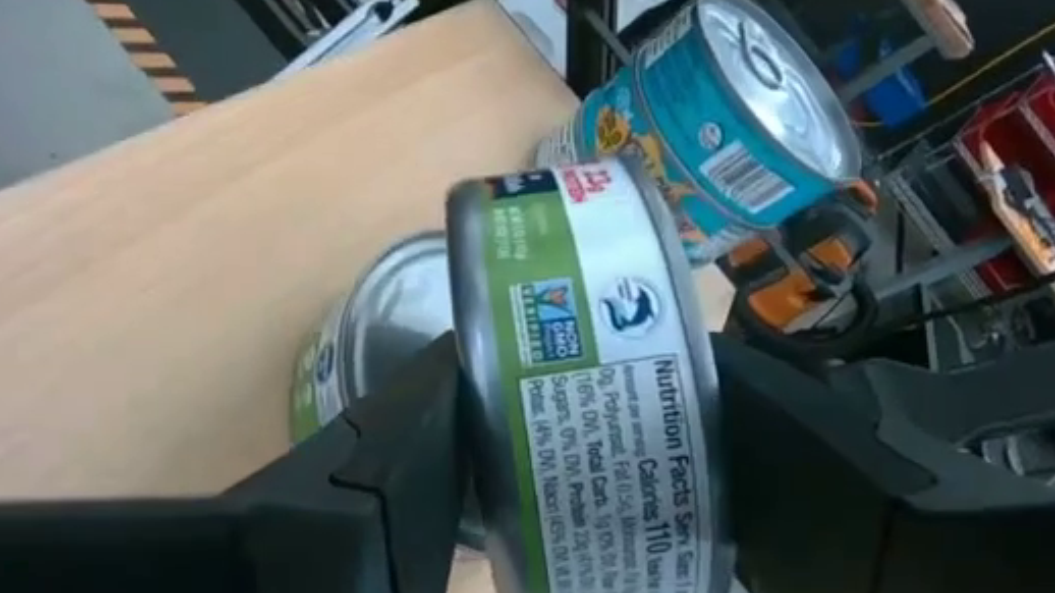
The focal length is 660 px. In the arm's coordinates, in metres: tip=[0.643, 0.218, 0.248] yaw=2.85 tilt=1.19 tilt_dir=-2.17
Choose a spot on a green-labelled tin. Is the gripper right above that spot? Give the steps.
Green-labelled tin: pixel (591, 355)
Where the gripper would land: (583, 358)
Offset right in the picture ≈ -0.013 m
Offset up in the picture ≈ -0.012 m
Picture right, in the arm's axes = (cos(yaw), sin(yaw)) = (cos(2.85), sin(2.85)) = (-0.958, 0.287)
Picture up, in the arm's axes = (-sin(yaw), cos(yaw)) = (-0.287, -0.958)
Move = offset right * picture right + offset up * picture up = -0.013 * (-0.958, 0.287) + (-0.012) * (-0.287, -0.958) = (0.016, 0.008) m
Target = tip + move = (0.643, 0.218) + (0.016, 0.008) = (0.659, 0.226) m
Length of the move = sqrt(0.016^2 + 0.008^2) = 0.018 m
Lined up (within 0.02 m)? 0.018 < 0.02, so yes
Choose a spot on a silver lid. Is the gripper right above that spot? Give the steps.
Silver lid: pixel (359, 371)
Where the gripper would land: (583, 358)
Offset right in the picture ≈ -0.018 m
Offset up in the picture ≈ 0.014 m
Picture right, in the arm's axes = (cos(yaw), sin(yaw)) = (cos(2.85), sin(2.85)) = (-0.958, 0.287)
Picture up, in the arm's axes = (-sin(yaw), cos(yaw)) = (-0.287, -0.958)
Move = offset right * picture right + offset up * picture up = -0.018 * (-0.958, 0.287) + 0.014 * (-0.287, -0.958) = (0.013, -0.019) m
Target = tip + move = (0.643, 0.218) + (0.013, -0.019) = (0.656, 0.199) m
Length of the move = sqrt(0.013^2 + (-0.019)^2) = 0.023 m
Lined up (within 0.02 m)? 0.023 >= 0.02, so no
